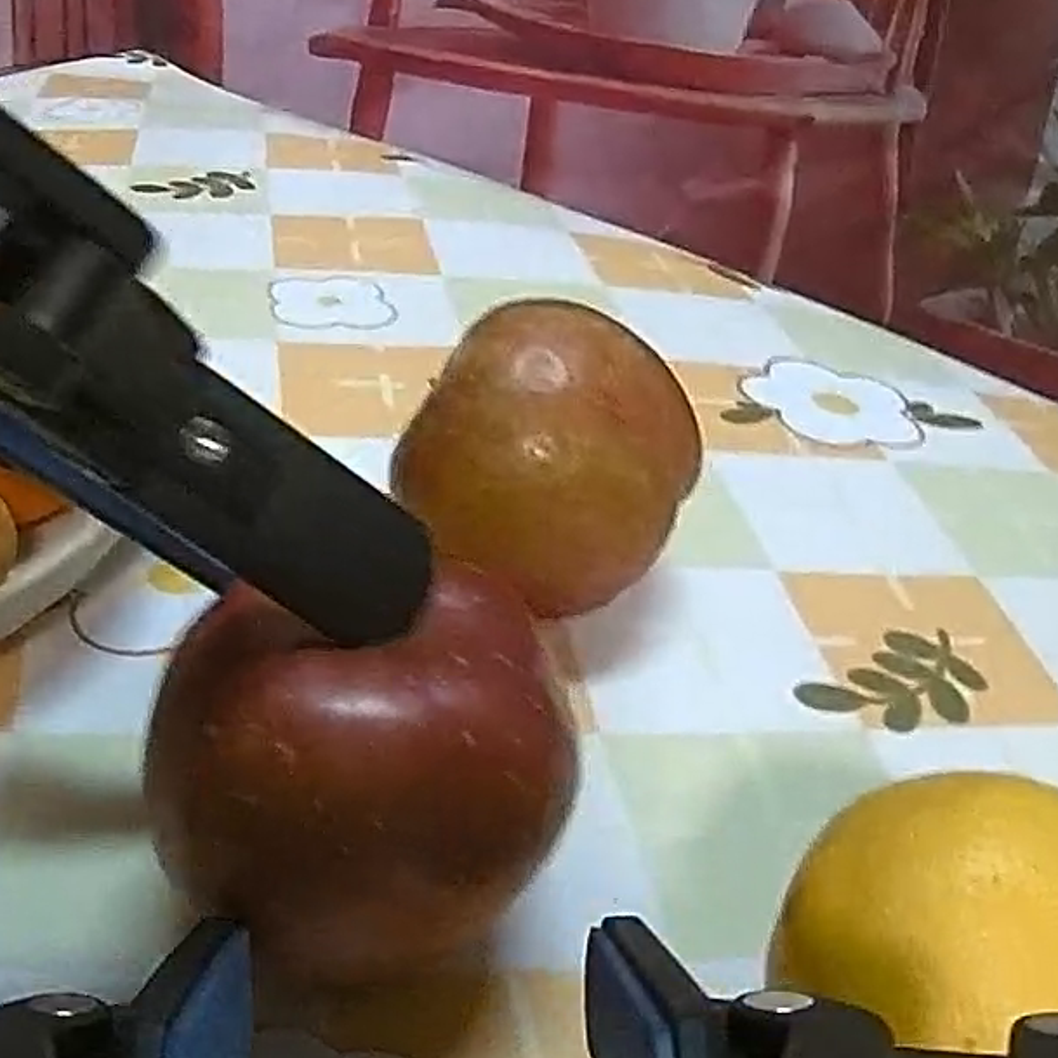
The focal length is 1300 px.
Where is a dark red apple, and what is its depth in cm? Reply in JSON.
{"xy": [367, 810], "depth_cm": 15.0}
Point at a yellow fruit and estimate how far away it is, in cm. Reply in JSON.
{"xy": [956, 904], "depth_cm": 14.9}
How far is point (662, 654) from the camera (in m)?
0.263
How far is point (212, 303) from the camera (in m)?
0.385
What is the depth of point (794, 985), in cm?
16.2
